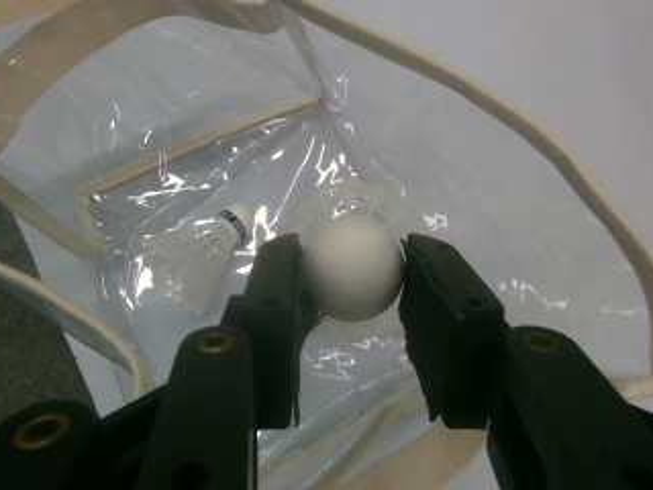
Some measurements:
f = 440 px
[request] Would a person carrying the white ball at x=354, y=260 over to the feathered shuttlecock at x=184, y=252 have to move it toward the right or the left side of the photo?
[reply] left
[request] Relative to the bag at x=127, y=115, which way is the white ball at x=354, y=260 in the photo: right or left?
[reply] right
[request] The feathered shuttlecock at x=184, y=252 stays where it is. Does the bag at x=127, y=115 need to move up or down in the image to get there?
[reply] down
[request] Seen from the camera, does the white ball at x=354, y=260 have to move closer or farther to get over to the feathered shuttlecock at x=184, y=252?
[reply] farther
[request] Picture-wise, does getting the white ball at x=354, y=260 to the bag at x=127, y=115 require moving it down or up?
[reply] up
